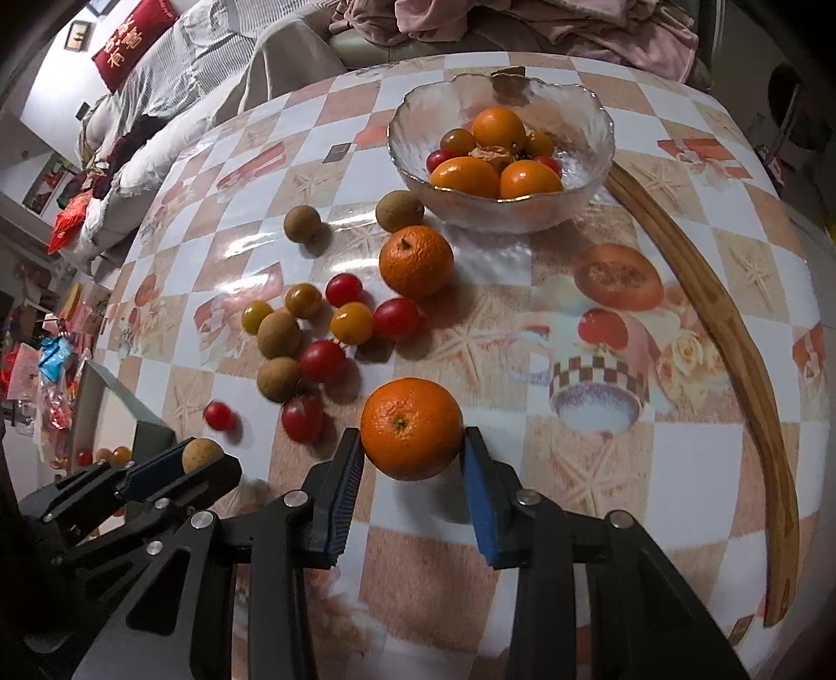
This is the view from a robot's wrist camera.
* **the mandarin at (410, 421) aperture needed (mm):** 37
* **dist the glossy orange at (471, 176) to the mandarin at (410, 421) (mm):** 121
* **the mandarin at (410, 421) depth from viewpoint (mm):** 106
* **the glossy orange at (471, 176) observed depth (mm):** 140
